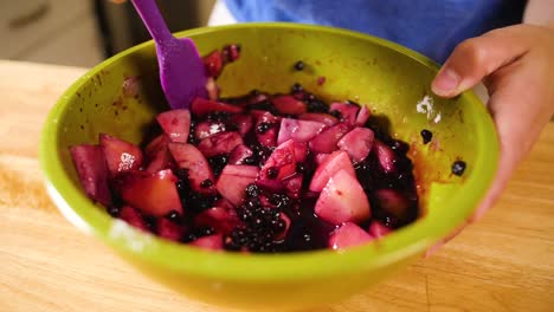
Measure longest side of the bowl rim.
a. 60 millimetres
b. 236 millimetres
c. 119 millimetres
b. 236 millimetres
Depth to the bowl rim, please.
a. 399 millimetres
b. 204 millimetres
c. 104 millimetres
a. 399 millimetres
